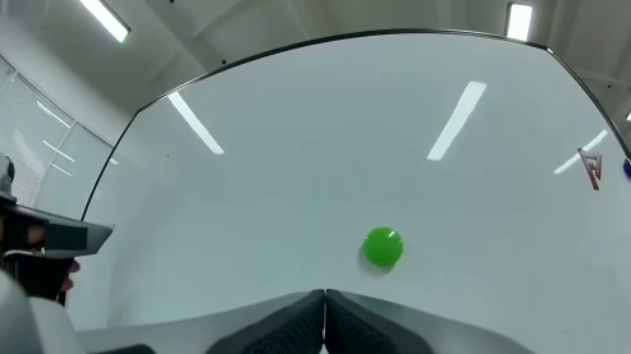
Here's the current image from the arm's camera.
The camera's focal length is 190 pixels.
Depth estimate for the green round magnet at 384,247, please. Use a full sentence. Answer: From the viewpoint of this photo, the green round magnet at 384,247 is 14.5 centimeters away.
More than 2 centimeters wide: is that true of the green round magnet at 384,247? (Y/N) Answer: Y
